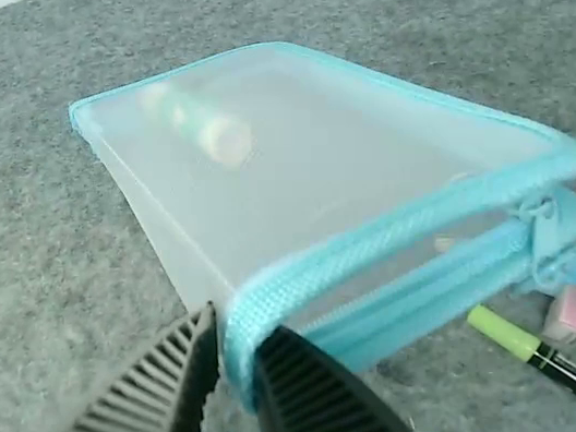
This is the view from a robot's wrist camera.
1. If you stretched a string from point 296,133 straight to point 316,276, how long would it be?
about 11.3 centimetres
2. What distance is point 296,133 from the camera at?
about 21.2 centimetres
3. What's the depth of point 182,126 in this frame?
about 22.4 centimetres
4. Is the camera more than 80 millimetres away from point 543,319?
yep
